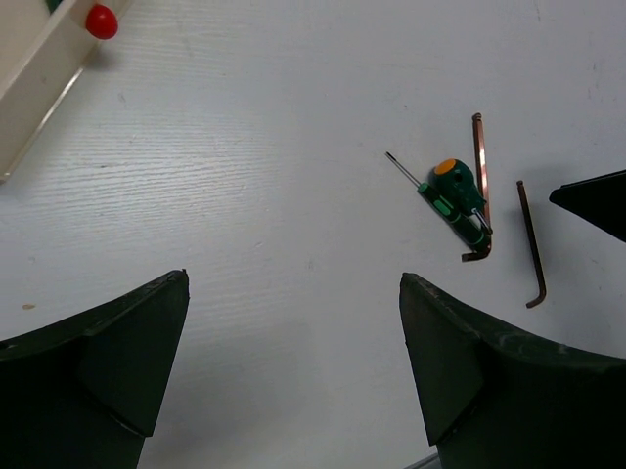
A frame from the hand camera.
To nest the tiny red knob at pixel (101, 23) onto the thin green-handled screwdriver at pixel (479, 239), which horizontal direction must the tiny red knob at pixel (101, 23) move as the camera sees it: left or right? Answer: right
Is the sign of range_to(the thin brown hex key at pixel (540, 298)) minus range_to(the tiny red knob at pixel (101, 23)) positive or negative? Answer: positive
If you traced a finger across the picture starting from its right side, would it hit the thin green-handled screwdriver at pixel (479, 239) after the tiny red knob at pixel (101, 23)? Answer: no
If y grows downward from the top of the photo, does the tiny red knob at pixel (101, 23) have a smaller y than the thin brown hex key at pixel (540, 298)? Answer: yes
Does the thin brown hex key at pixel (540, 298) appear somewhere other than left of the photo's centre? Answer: yes
